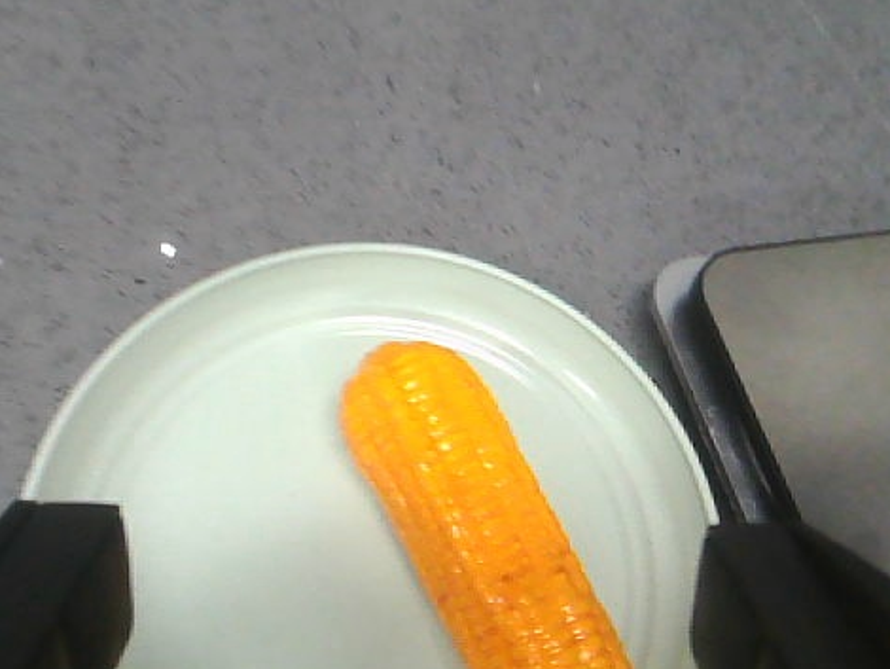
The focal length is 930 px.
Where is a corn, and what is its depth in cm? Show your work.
Location: (489, 556)
Opposite edges: (433, 606), (566, 534)
Size in the image = √((566 − 433)² + (606 − 534)²) = 151 px
Real size ≈ 4.2 cm
Distance from the camera = focal length × real size ÷ size in the image = 930 × 4.2 ÷ 151 = 25.9 cm
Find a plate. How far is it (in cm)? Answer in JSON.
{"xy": [214, 596], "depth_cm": 26.6}
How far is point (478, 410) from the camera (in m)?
0.265
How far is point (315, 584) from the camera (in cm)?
27.3
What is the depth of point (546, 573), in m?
0.247
